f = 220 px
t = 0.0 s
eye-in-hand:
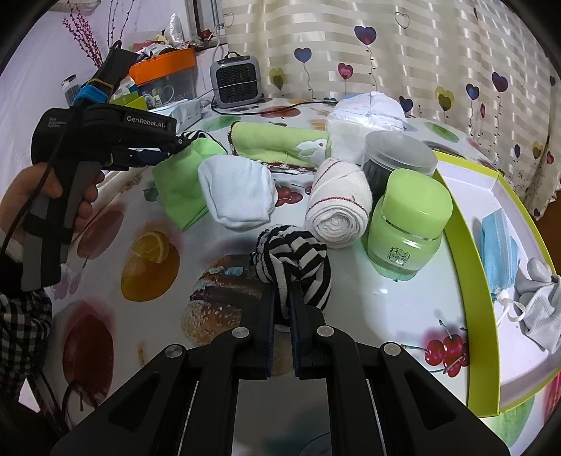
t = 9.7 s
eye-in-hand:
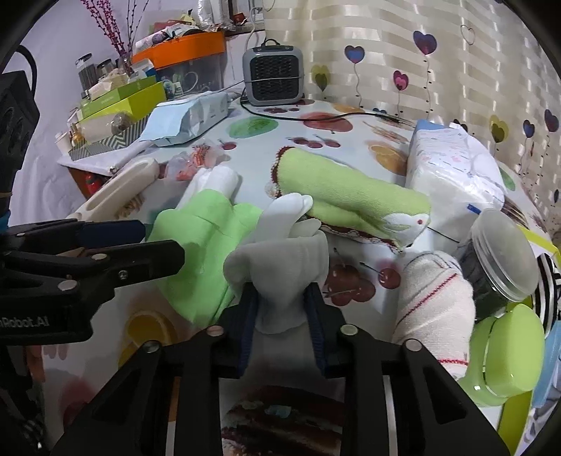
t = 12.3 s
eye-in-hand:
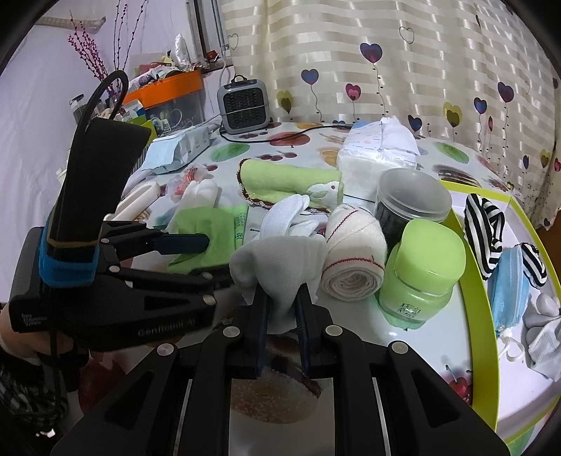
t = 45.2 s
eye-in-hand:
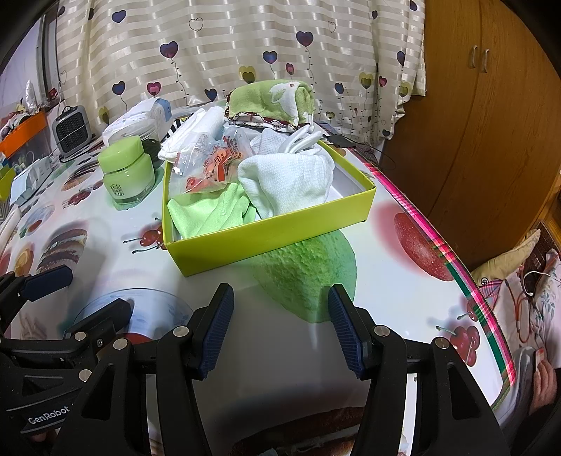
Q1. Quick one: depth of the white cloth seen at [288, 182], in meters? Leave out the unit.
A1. 0.13

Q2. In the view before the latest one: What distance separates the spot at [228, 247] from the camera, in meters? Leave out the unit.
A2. 0.20

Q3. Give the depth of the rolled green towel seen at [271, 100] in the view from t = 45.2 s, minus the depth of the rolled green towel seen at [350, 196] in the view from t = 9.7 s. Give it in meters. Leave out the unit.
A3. 0.04

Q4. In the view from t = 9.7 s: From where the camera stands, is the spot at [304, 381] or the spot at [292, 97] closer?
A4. spot at [304, 381]

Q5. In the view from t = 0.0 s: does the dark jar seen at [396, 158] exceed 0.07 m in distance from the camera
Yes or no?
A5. yes

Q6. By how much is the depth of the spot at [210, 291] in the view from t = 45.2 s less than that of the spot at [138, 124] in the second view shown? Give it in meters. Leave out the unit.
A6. 0.23

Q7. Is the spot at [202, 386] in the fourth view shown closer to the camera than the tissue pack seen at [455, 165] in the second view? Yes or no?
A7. yes

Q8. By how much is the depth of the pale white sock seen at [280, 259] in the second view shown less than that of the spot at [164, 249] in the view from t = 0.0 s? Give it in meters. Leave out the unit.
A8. 0.07

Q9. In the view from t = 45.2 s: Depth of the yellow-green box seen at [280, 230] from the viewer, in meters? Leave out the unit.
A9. 0.13

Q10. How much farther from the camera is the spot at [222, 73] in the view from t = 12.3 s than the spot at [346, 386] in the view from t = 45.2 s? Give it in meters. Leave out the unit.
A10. 0.44

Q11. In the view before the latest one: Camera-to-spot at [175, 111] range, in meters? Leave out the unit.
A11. 0.57

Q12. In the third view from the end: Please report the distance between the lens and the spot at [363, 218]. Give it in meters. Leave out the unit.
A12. 0.13

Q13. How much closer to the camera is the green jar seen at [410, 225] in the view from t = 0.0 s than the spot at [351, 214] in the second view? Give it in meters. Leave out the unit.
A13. 0.03

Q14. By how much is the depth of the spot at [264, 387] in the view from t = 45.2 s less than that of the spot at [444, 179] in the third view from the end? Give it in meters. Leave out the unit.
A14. 0.03

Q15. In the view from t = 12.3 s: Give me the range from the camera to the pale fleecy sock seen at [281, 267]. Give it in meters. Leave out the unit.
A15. 0.10

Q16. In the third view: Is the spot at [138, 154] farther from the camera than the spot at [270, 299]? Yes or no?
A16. no

